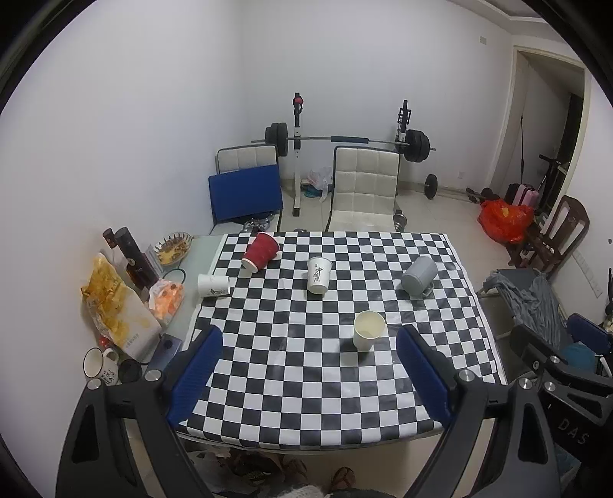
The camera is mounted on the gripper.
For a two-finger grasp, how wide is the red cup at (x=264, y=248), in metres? Approx. 0.079 metres
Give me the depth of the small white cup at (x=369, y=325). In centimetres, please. Approx. 51.2 centimetres
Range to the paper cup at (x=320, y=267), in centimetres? Approx. 66.3 centimetres
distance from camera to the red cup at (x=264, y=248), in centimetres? Approx. 72.4 centimetres
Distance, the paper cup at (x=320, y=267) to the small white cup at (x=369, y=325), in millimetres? Approx. 225 millimetres
